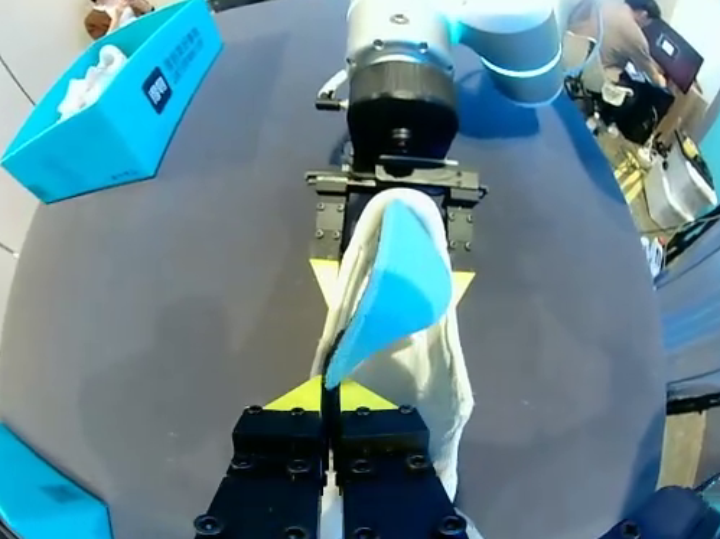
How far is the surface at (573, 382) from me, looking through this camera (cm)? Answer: It's 22.1 cm away.
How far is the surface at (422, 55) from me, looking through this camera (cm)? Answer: It's 18.9 cm away.
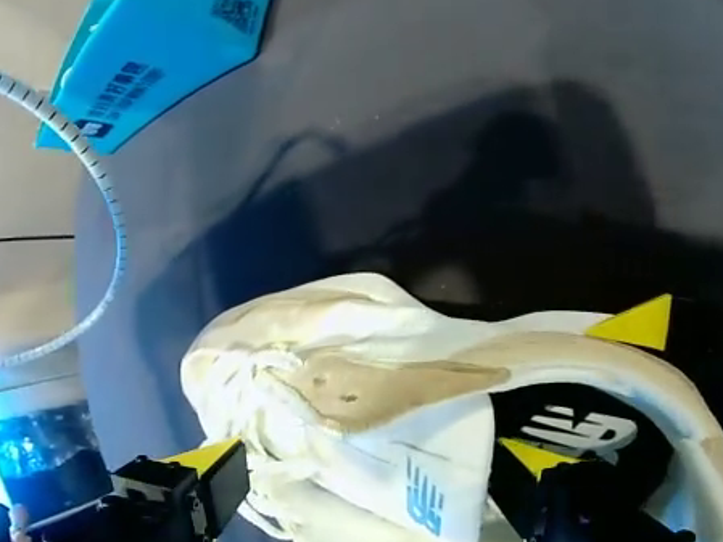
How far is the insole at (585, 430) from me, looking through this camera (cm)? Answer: It's 10.5 cm away.
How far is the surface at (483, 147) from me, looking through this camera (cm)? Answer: It's 16.4 cm away.
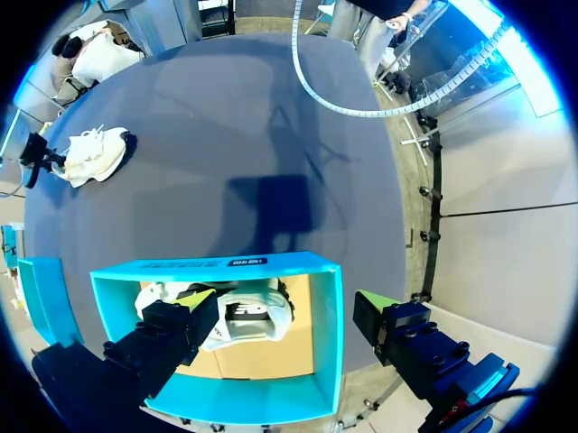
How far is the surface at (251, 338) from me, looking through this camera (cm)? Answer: It's 23.0 cm away.
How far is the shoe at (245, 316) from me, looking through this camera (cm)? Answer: It's 28.4 cm away.
